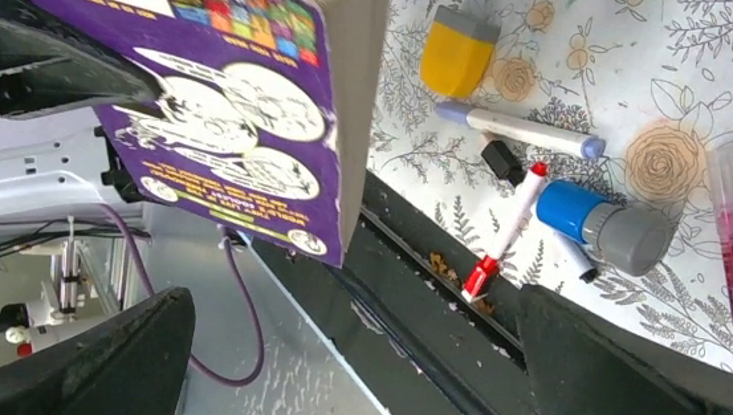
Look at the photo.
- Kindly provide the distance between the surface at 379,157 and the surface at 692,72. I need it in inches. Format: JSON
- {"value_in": 9.4}
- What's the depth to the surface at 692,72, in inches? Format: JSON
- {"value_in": 11.1}
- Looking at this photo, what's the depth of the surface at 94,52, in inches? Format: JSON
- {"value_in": 8.6}
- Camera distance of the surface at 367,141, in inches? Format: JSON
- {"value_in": 9.4}
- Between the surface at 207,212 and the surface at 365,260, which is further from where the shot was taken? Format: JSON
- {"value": "surface at 365,260"}
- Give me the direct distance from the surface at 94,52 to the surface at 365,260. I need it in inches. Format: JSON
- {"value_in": 12.0}
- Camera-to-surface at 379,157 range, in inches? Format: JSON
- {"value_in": 18.3}
